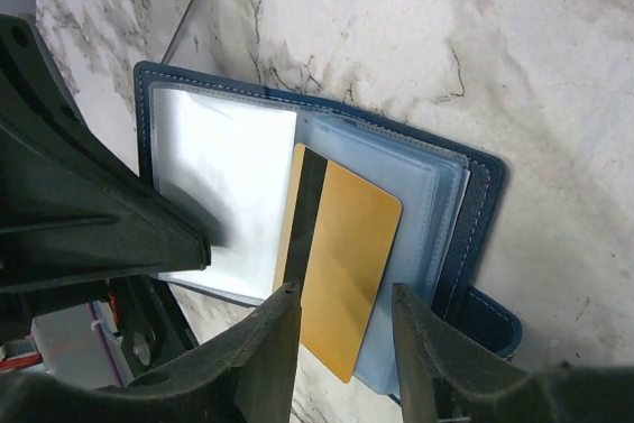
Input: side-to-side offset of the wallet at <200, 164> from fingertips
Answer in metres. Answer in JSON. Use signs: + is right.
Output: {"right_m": -0.060}
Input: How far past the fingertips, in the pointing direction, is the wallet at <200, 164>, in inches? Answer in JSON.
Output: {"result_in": 2.2}
